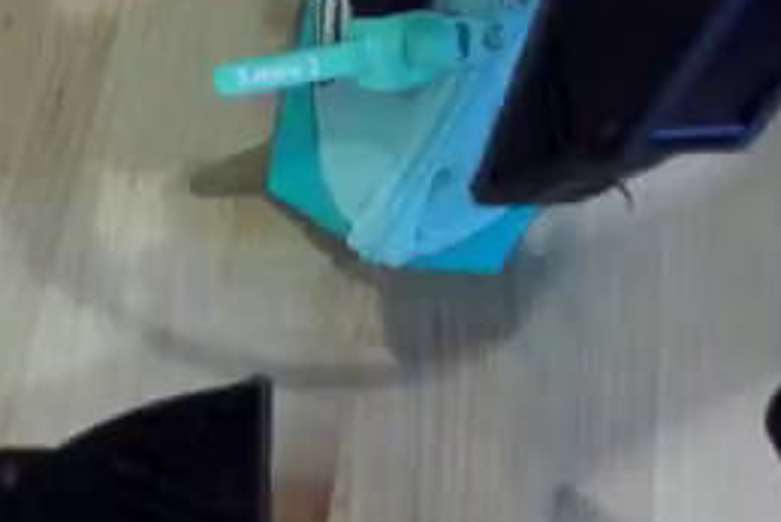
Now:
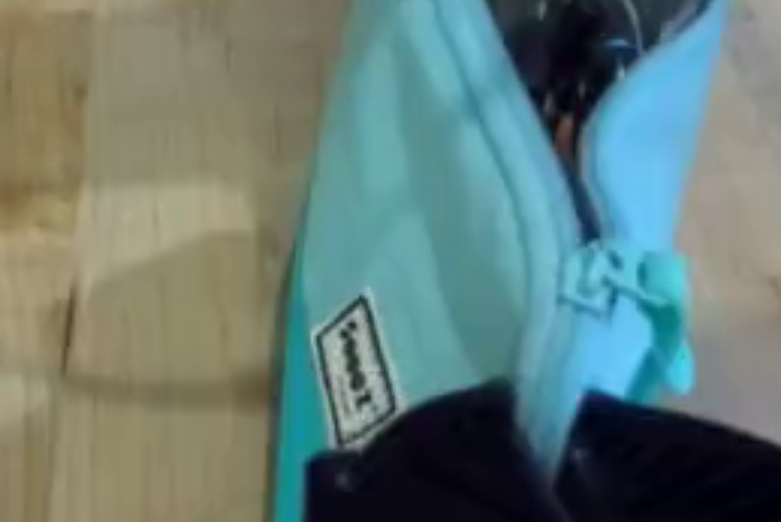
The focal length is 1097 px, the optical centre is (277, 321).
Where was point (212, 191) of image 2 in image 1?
out of view
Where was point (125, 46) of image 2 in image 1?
out of view
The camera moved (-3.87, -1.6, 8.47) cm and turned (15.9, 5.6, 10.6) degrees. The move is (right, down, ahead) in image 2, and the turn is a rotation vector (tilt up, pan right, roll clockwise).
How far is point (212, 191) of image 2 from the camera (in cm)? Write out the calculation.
In image 1: out of view, so can't triangulate
Depth by eye ≈ 33.5 cm
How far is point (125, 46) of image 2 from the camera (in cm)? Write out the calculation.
In image 1: out of view, so can't triangulate
Depth by eye ≈ 37.3 cm
